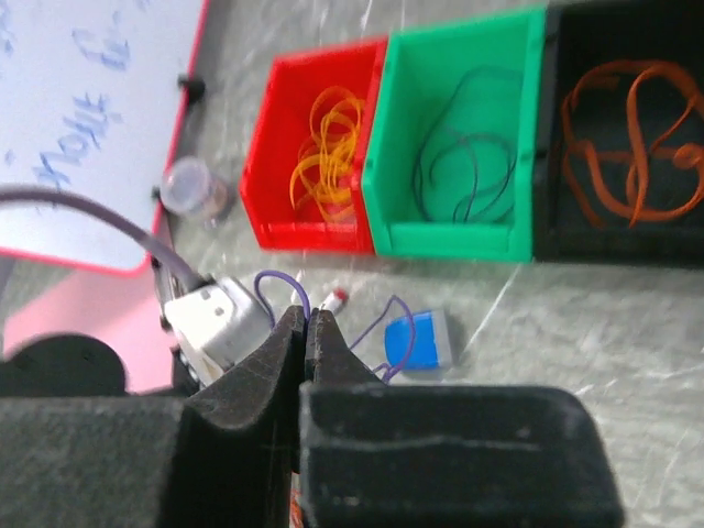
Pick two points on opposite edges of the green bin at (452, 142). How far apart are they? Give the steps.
Real size ≈ 11.8 cm
Opposite edges: (374, 126), (534, 135)
Apparent size = sqrt((534 - 374)^2 + (135 - 126)^2) = 160 px
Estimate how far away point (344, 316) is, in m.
0.43
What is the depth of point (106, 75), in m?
0.55
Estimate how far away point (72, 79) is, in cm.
53.7
